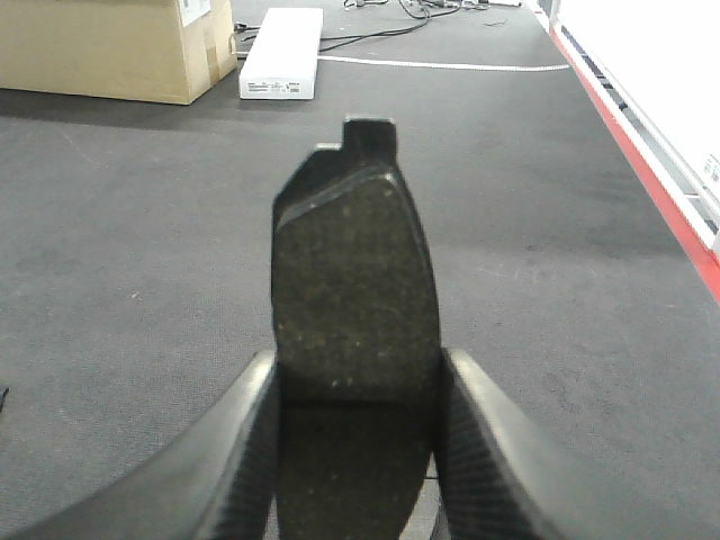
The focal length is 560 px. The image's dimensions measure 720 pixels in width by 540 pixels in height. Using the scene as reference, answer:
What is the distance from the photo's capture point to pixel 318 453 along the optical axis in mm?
135

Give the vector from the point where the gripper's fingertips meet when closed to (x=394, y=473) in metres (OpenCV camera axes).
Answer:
(0.008, 0.025, 0.018)

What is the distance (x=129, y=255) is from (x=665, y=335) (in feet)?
1.882

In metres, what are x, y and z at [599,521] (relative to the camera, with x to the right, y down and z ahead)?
(0.026, 0.030, 0.062)

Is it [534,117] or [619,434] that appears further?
[534,117]

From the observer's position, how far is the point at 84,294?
0.585 meters

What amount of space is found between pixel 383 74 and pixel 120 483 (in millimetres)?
1219

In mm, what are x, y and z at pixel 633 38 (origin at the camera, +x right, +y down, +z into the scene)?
(512, -399, 1054)

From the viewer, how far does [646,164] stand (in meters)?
0.862

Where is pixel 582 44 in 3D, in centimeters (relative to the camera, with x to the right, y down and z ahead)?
(53.0, -49.6, 134.5)

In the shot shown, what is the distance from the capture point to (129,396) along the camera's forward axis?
1.557 ft

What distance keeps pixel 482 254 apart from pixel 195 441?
1.967 ft

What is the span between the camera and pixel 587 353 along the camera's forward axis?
525 millimetres

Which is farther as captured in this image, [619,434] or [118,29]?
[118,29]

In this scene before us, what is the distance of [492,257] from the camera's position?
2.142 feet

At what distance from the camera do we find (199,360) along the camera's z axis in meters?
0.510

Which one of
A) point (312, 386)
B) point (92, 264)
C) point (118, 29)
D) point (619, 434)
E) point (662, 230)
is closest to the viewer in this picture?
point (312, 386)

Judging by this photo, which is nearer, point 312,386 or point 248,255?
point 312,386

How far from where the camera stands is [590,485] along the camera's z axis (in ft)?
0.234

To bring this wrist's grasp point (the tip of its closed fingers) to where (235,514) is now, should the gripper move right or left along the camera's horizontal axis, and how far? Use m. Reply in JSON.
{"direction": "left", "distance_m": 0.017}

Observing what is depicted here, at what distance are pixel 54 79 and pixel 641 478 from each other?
111.5 centimetres

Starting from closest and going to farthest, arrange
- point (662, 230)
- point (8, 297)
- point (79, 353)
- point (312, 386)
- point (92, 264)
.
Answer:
point (312, 386) < point (79, 353) < point (8, 297) < point (92, 264) < point (662, 230)

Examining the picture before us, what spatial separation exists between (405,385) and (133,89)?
1057mm

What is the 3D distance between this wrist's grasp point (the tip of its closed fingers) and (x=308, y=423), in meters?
0.015

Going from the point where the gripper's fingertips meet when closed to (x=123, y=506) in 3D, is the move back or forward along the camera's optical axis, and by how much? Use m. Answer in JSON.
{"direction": "back", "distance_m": 0.056}

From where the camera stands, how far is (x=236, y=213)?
723 millimetres

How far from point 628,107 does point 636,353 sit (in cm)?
66.3
